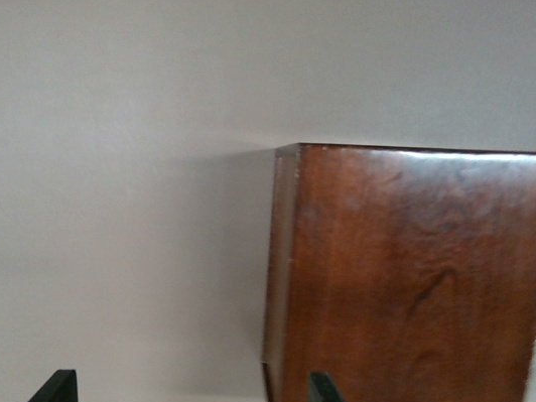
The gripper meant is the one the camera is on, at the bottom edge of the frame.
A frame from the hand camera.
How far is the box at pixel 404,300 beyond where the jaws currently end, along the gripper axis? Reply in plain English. Roughly 0.227 metres ahead of the tips.
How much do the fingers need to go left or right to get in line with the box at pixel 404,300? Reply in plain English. I'd say 0.199 metres to the right.
